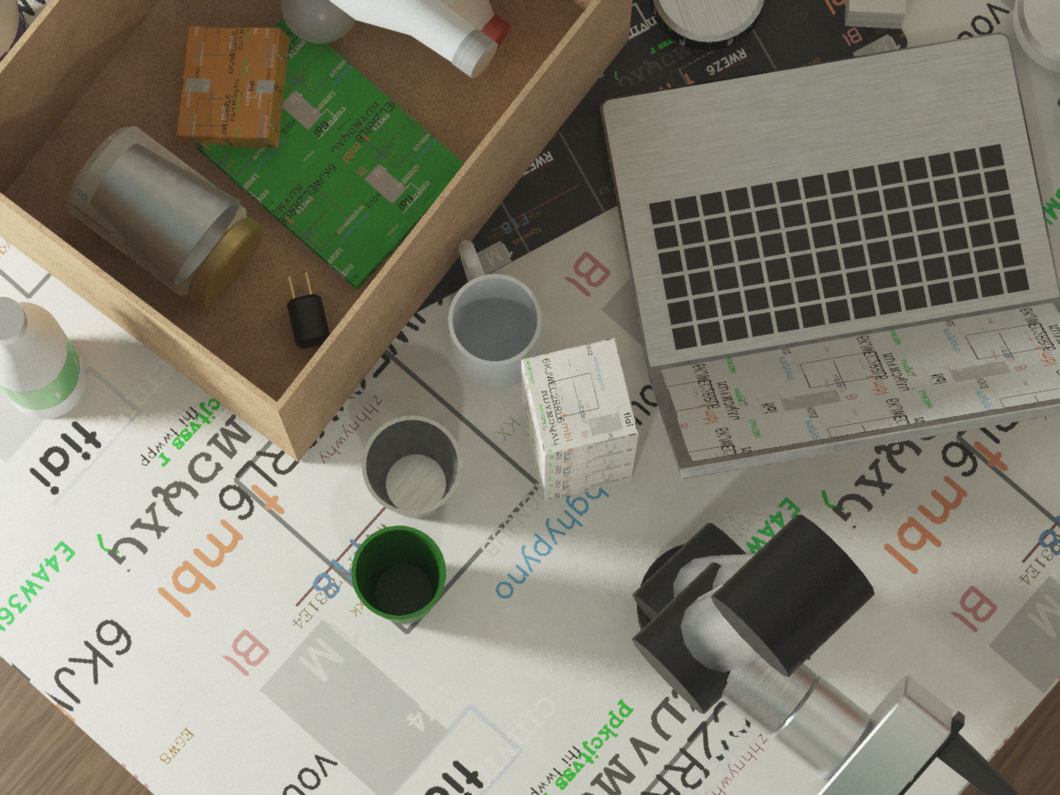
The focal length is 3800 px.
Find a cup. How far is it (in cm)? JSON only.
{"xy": [398, 573], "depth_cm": 275.4}
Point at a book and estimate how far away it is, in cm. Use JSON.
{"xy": [341, 163], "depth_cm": 279.0}
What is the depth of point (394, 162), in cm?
279.0
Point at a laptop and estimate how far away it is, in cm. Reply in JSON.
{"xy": [837, 253], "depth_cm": 278.2}
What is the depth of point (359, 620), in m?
2.752
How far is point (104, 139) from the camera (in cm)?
280.8
